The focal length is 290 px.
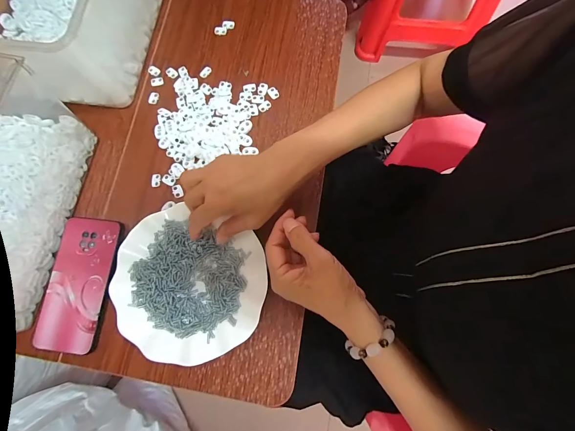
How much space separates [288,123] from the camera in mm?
416

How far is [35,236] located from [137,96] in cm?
23.4

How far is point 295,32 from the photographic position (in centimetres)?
45.5

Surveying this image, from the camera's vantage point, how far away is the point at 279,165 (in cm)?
30.5

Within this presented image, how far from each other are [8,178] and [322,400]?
0.585m

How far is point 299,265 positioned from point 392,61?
98.2 centimetres

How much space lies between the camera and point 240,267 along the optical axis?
363 millimetres

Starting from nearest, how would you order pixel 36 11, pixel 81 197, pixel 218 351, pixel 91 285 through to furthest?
pixel 218 351 < pixel 91 285 < pixel 81 197 < pixel 36 11

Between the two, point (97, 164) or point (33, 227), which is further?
point (97, 164)

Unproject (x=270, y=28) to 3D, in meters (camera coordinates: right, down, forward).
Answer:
(-0.026, -0.290, 0.454)

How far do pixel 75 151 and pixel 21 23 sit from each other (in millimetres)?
264

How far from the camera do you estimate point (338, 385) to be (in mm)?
522

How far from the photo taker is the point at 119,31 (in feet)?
1.434

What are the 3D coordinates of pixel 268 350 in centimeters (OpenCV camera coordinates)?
(-2.3, 16.2, 35.3)

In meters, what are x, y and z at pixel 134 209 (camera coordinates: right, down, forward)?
(-0.213, -0.009, 0.409)

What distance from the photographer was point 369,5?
0.921 m

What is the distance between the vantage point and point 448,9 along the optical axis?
45.57 inches

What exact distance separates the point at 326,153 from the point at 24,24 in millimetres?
533

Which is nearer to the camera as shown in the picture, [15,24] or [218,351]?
[218,351]

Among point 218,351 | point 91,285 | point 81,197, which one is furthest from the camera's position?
point 81,197

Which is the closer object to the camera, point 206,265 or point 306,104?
point 206,265

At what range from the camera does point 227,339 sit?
0.338 meters

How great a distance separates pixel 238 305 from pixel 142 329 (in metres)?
0.117
